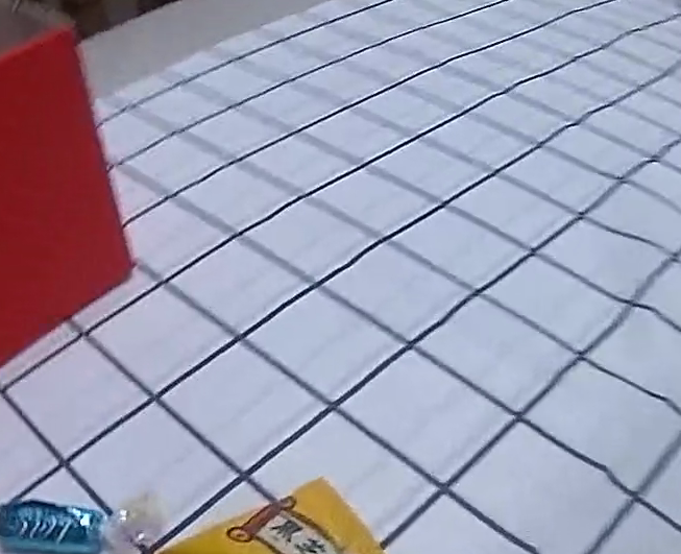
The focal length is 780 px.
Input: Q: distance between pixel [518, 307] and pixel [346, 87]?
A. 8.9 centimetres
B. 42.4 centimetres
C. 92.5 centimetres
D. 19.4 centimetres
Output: D
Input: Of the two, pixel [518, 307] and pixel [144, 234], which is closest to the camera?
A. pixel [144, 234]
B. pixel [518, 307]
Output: B
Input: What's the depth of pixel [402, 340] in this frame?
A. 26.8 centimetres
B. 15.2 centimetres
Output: A
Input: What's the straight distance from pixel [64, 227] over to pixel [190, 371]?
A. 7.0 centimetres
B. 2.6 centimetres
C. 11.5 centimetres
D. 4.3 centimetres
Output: A
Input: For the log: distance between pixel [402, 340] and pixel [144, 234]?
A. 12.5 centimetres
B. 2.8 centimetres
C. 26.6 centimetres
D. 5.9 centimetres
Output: A
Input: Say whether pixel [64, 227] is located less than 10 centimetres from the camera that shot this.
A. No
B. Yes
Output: A
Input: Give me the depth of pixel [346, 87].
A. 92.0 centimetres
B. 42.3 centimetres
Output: B
